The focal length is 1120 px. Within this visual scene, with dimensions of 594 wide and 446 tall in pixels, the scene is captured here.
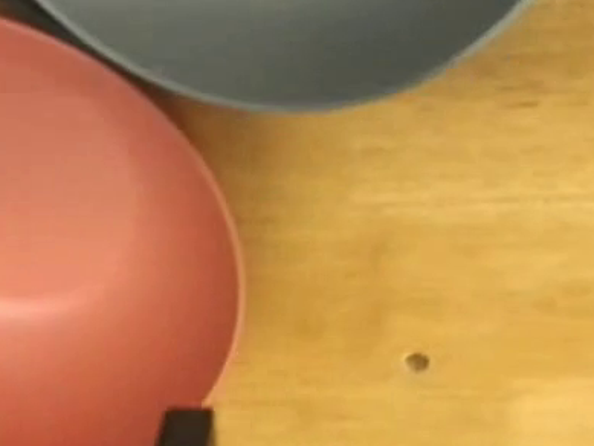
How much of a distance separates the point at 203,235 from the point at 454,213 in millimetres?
95

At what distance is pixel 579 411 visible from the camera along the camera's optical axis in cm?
44.7

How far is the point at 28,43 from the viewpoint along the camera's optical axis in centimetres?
35.9

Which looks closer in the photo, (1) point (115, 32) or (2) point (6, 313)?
(1) point (115, 32)

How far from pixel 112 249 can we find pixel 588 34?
0.585ft

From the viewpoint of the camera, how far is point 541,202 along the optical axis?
0.40 metres

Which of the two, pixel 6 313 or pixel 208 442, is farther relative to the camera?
pixel 6 313

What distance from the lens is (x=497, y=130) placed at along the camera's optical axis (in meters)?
0.39

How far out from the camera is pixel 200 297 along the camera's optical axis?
372 mm

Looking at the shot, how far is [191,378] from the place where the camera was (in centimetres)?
36.7

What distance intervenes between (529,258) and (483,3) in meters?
0.14

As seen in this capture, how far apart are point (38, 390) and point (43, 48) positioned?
123mm

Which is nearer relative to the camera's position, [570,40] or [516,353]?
[570,40]

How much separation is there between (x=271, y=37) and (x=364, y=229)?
106 mm

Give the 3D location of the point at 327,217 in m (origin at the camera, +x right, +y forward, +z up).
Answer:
(0.011, 0.402, 0.002)

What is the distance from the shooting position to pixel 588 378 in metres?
0.44

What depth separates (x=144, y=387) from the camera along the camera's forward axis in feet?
1.26

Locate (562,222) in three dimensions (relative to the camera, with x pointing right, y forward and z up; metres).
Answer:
(0.096, 0.404, 0.000)

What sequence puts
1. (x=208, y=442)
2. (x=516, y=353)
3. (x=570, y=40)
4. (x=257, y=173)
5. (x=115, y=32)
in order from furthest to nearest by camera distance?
(x=516, y=353) → (x=257, y=173) → (x=570, y=40) → (x=115, y=32) → (x=208, y=442)

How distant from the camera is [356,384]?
1.445 ft

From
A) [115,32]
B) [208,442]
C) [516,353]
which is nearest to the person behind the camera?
[208,442]

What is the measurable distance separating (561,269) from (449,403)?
7.4 cm

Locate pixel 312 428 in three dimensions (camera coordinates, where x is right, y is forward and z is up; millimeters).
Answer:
(6, 452, -84)
